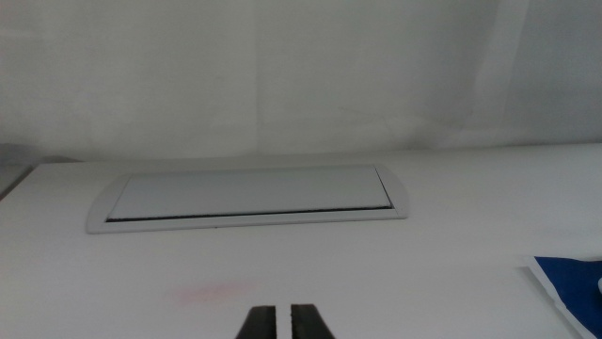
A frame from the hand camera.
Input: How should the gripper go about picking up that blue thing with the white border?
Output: Move right to bring it fully into view, then grasp it gently by an edge.
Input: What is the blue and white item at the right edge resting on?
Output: The white tabletop
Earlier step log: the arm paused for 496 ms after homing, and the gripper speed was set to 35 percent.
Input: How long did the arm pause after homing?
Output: 496 ms
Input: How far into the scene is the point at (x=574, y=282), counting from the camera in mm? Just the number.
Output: 348
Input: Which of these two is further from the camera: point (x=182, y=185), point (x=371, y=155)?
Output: point (x=371, y=155)
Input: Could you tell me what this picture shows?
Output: A mostly bare white table with a long grey panel set into it near a pale wall or screen, a faint pinkish smudge, a blue and white item at the right edge, and dark gripper tips at the bottom.
